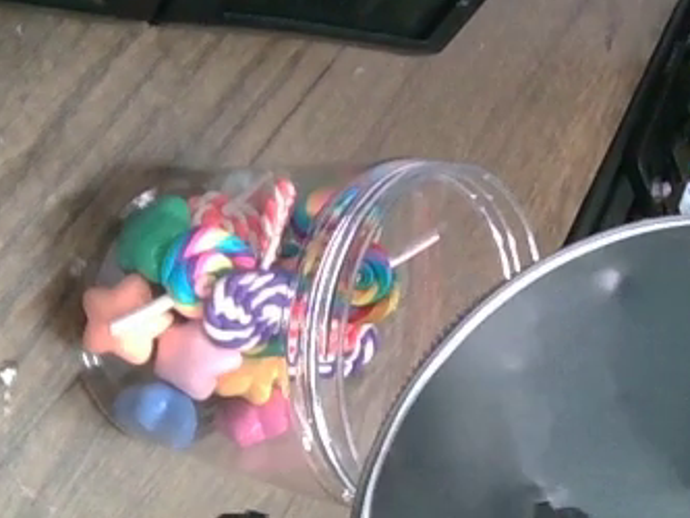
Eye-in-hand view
Q: Say the depth of pixel column 552, row 286.
A: 4.1 inches.
Q: Report the depth value at pixel column 516, row 5.
A: 15.3 inches.
Q: Tell me the distance between the camera and pixel column 197, row 127.
A: 10.0 inches.
Q: ok so pixel column 170, row 293 and pixel column 645, row 110, which one is further away from the camera in this shot
A: Pixel column 645, row 110.
Q: Estimate how far from the lens pixel column 666, row 160 is.
A: 19.8 inches.
Q: How far from the camera would you say pixel column 645, row 65 is?
A: 19.8 inches.
